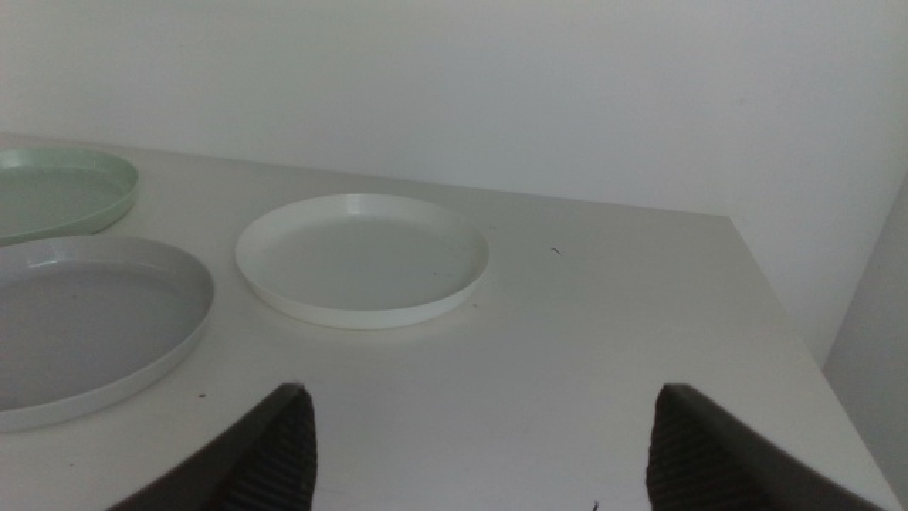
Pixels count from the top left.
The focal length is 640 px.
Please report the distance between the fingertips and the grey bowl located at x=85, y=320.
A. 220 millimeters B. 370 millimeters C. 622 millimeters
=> B
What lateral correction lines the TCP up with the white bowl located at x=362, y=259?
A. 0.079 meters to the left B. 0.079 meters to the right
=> A
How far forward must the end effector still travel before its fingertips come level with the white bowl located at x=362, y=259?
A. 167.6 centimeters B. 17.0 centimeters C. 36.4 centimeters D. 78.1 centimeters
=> C
